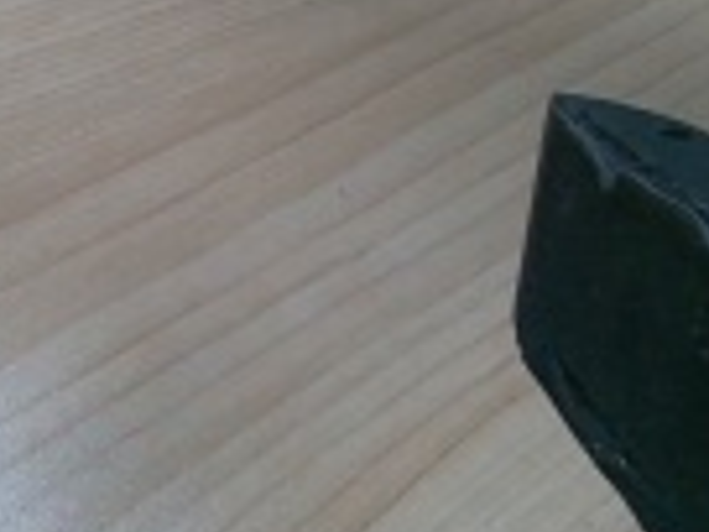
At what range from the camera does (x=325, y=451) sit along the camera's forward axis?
18.7 cm

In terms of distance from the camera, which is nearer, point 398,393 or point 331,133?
point 398,393

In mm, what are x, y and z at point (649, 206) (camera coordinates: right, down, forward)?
(22, -5, 95)

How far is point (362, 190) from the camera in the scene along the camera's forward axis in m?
0.225

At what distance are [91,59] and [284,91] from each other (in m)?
0.040

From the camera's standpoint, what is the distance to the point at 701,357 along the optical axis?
0.091 metres

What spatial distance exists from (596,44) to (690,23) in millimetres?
32

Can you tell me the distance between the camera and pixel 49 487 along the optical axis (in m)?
0.165

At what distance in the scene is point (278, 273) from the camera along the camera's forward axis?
20.5 centimetres

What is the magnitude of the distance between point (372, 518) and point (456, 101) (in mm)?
102

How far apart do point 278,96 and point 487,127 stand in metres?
0.046

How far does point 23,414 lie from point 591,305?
99 millimetres

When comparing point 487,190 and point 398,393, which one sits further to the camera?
point 487,190

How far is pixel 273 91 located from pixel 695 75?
0.108 meters

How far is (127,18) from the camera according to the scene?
231 millimetres

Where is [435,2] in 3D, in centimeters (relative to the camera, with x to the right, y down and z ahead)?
(1.8, -6.1, 27.0)

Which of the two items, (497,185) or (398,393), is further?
(497,185)

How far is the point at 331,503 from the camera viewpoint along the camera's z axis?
7.16 inches

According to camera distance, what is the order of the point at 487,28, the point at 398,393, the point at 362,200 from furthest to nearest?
the point at 487,28, the point at 362,200, the point at 398,393

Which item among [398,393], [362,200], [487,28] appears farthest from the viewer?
[487,28]

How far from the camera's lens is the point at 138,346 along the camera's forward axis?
0.185 metres

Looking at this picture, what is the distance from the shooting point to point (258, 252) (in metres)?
0.206

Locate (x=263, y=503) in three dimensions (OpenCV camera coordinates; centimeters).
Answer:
(-1.4, 3.6, 17.7)
